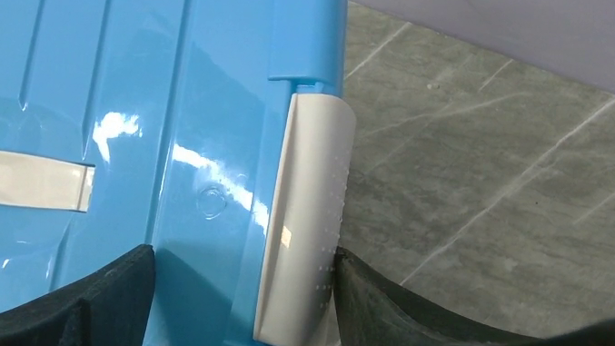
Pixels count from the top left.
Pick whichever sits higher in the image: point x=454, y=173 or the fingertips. Point x=454, y=173.
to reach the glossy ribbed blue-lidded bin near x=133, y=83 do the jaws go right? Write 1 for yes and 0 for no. 0
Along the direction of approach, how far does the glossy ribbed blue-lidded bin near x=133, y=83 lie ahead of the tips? 65 mm.
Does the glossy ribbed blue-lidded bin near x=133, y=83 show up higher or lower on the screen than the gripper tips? Higher.
